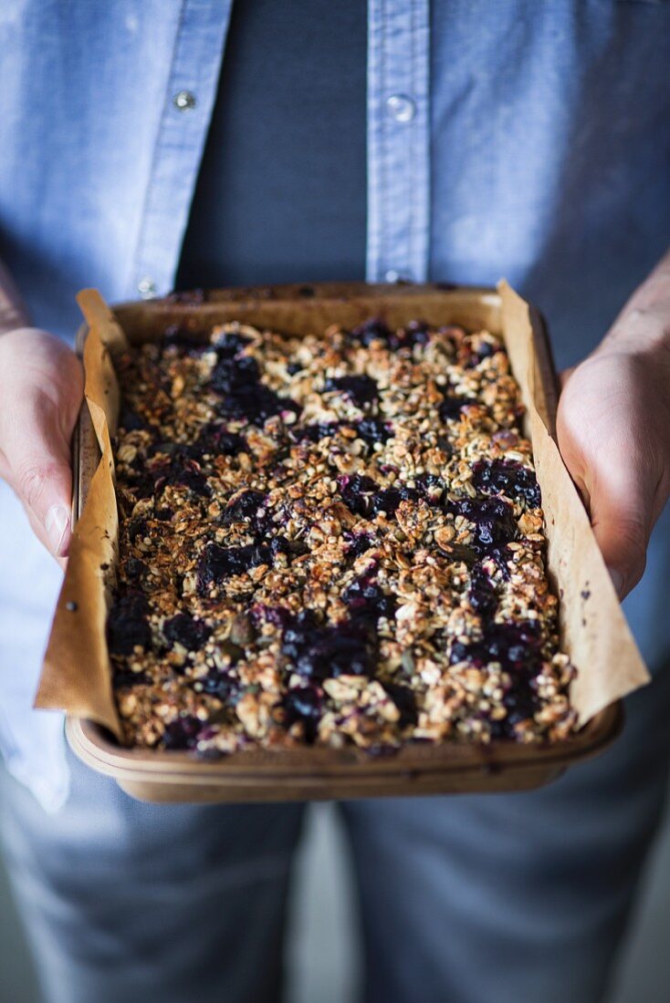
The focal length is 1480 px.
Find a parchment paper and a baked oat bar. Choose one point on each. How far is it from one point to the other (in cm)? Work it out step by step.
Parchment paper: at (562, 518), depth ≈ 62.4 cm
Baked oat bar: at (329, 543), depth ≈ 63.9 cm
Gap across the image ≈ 9.9 cm
Depth gap = 63.9 - 62.4 = 1.5 cm
Distance = √(gap across the image² + depth gap²) = √(9.9² + 1.5²) = 10.0 cm
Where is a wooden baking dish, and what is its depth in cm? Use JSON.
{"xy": [352, 760], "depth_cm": 54.4}
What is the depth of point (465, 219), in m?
0.754
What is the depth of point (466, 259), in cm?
76.2
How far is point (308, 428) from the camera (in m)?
0.704
